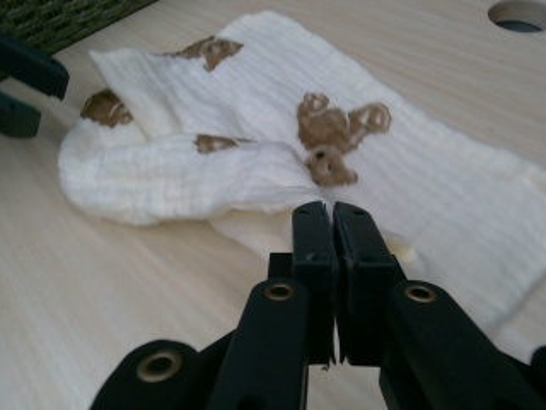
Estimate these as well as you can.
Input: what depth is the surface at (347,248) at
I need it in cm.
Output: 8.1 cm
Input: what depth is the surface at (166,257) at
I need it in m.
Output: 0.198 m
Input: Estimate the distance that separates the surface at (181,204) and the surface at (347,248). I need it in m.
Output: 0.130 m
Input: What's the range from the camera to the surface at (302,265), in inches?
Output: 3.0 in
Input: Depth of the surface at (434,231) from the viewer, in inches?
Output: 7.2 in
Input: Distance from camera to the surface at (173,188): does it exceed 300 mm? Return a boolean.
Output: False
